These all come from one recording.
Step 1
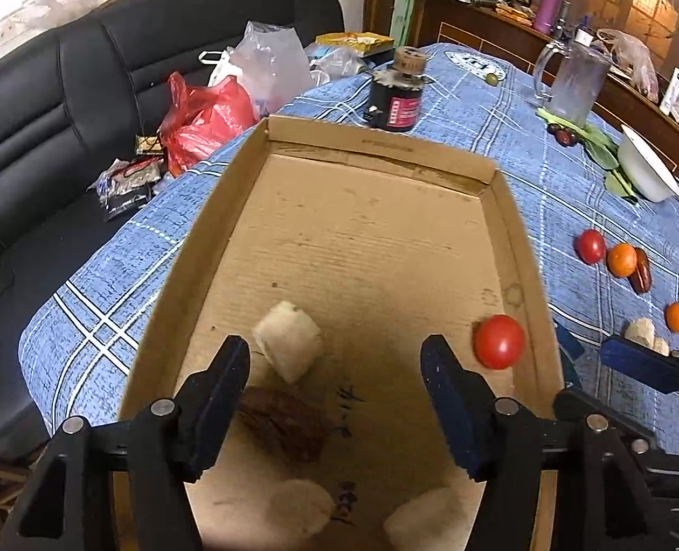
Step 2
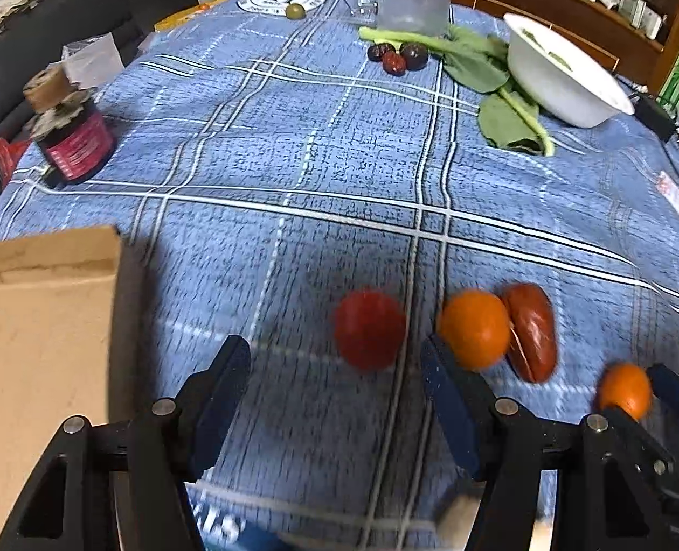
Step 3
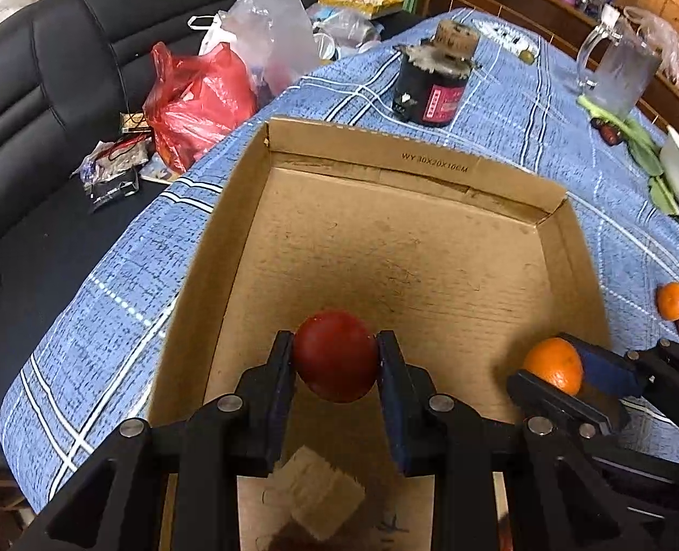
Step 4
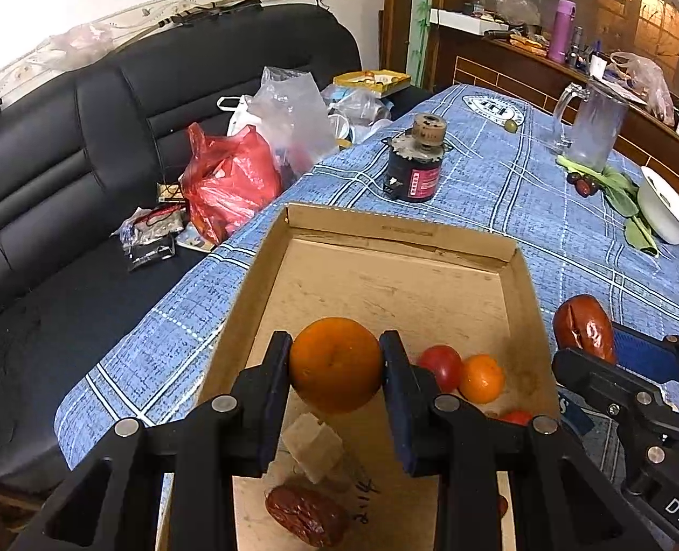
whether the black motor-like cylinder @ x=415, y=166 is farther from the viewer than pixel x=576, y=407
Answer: yes
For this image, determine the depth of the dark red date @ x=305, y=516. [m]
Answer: 0.131 meters.
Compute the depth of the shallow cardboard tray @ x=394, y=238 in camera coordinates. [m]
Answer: 0.269 meters from the camera.
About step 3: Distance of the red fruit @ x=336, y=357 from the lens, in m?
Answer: The red fruit @ x=336, y=357 sits about 0.104 meters away.
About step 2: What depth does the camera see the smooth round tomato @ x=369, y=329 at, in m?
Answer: 0.124 meters from the camera.
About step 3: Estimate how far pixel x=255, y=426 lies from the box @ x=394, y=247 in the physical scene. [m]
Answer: Around 0.130 meters, point to point.
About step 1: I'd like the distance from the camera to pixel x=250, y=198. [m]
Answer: Close to 0.235 meters.
